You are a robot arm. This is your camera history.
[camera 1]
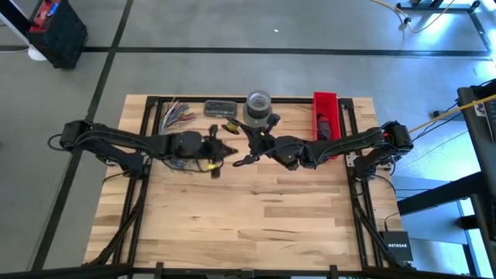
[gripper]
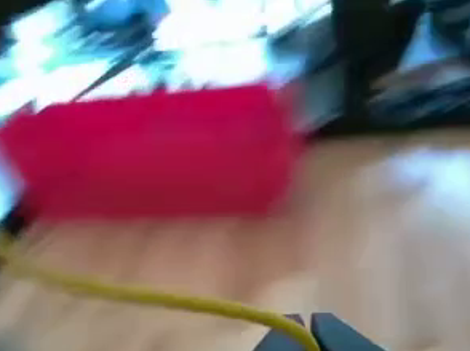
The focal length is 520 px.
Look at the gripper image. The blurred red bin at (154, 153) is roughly 5.1 inches across.
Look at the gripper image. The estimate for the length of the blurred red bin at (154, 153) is 11.4 inches.
